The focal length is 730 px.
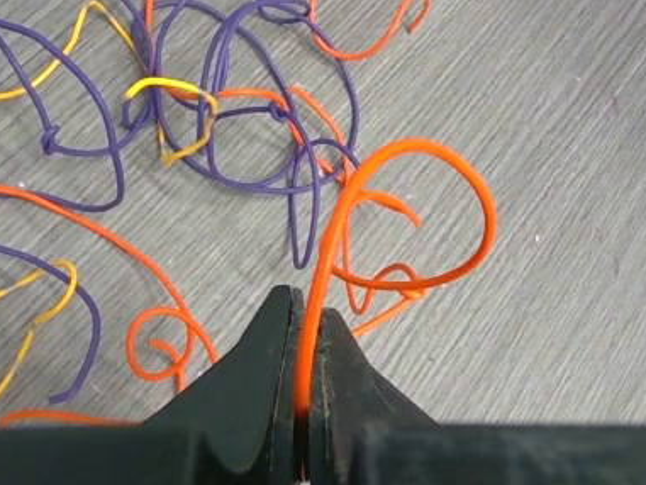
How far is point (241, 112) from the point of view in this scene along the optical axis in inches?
9.62

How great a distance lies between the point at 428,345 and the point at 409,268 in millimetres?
28

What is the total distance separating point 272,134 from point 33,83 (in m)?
0.078

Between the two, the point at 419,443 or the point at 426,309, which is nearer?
the point at 419,443

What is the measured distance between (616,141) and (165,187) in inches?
7.90

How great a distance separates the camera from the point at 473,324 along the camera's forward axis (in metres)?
0.273

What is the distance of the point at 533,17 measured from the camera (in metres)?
0.310

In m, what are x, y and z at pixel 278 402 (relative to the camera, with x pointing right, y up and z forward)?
(-0.005, -0.020, 0.090)

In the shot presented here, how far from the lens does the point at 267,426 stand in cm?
8.1

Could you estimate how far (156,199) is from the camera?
0.230m

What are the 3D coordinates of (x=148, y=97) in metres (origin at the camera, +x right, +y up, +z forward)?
(-0.056, 0.046, 0.234)

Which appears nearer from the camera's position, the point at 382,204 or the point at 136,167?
the point at 136,167

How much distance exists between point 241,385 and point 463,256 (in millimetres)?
192

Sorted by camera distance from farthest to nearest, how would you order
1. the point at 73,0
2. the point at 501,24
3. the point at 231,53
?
the point at 501,24 → the point at 231,53 → the point at 73,0

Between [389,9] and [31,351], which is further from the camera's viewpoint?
[389,9]

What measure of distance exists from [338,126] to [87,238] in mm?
96

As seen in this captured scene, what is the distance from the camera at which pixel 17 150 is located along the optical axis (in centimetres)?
21.5

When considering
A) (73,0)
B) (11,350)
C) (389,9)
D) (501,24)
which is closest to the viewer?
(11,350)

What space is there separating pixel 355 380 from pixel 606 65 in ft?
0.904

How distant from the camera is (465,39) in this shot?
0.292 meters

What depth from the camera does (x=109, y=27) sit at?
232 millimetres

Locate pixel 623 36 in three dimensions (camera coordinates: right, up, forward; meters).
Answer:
(0.137, 0.094, 0.332)

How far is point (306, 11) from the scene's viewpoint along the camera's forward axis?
26.0 cm
